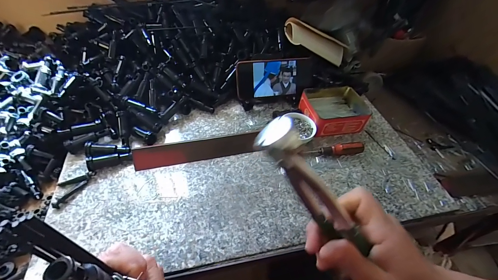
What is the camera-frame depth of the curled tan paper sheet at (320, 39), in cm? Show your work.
Opposite edges: (284, 26), (343, 56)
Physical span across the view ~ 17.1 cm
Span in pixels = sqrt((343 - 284)**2 + (56 - 26)**2) = 66 px
Focal length ~ 230 px
Depth = focal length * physical span / span in pixels = 230 * 17.1 / 66 = 59.6 cm
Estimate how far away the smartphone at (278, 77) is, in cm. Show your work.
Opposite edges: (236, 82), (311, 78)
Physical span across the view ~ 16.2 cm
Span in pixels = sqrt((311 - 236)**2 + (82 - 78)**2) = 75 px
Depth = focal length * physical span / span in pixels = 230 * 16.2 / 75 = 49.7 cm
